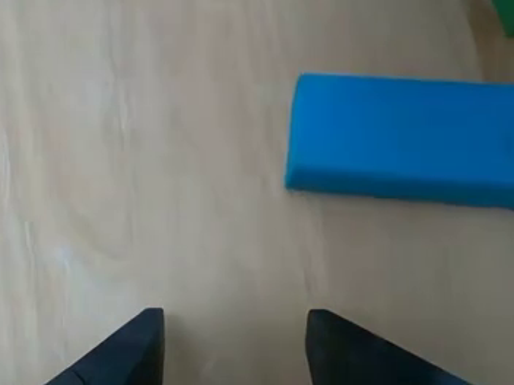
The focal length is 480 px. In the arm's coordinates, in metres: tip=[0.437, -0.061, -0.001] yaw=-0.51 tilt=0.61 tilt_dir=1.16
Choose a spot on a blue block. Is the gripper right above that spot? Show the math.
Blue block: pixel (465, 142)
Going straight down, the gripper lands at: (234, 339)
Gap right in the picture ≈ 0.050 m
Gap up in the picture ≈ 0.041 m
Picture right, in the arm's axes = (cos(yaw), sin(yaw)) = (cos(-0.51), sin(-0.51)) = (0.873, -0.488)
Picture up, in the arm's axes = (-sin(yaw), cos(yaw)) = (0.488, 0.873)
Move = gap right × picture right + gap up × picture up = 0.050 × (0.873, -0.488) + 0.041 × (0.488, 0.873) = (0.064, 0.011) m
Goal = tip + move = (0.437, -0.061) + (0.064, 0.011) = (0.501, -0.050) m
Length of the move = √(0.064² + 0.011²) = 0.065 m
Lined up (within 0.02 m)? 0.065 ≥ 0.02, so no
